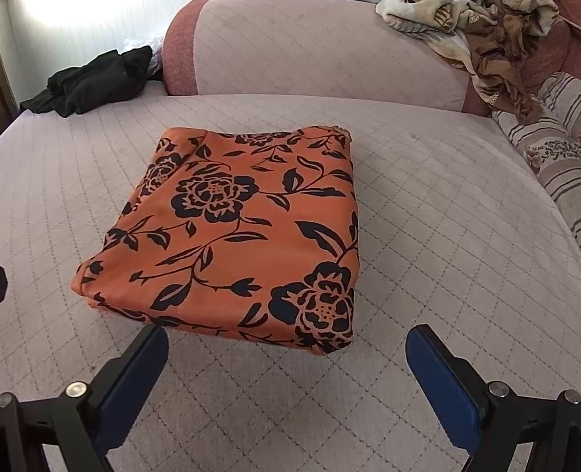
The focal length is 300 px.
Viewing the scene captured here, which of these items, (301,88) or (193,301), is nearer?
(193,301)

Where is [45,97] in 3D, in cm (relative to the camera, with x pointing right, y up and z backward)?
(-64.2, 36.7, -53.1)

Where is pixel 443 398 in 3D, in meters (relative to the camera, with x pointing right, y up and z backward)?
(0.052, -0.054, -0.081)

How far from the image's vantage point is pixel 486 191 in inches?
15.53

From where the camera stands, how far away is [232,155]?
32.4cm

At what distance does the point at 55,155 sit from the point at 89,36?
77.1cm

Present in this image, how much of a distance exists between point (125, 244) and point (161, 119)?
0.319 meters

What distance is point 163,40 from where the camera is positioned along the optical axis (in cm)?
52.1

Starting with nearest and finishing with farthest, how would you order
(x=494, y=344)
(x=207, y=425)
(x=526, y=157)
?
(x=207, y=425) → (x=494, y=344) → (x=526, y=157)

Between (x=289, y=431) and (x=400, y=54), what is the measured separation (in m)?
0.670

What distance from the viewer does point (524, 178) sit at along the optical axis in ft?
1.421

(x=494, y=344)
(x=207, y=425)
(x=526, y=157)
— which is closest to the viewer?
(x=207, y=425)

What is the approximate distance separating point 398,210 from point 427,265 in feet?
0.267

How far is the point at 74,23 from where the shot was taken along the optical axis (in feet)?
2.260

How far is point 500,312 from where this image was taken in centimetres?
26.5

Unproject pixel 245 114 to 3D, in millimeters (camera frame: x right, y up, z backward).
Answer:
(-76, 205, -475)

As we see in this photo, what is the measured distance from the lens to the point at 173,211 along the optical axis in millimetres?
261

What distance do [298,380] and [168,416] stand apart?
0.111 metres

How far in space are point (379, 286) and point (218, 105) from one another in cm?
41.1

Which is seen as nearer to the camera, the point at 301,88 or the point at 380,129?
the point at 380,129

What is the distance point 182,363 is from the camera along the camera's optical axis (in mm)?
226

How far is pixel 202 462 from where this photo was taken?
173mm

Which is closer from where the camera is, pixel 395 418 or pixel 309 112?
pixel 395 418
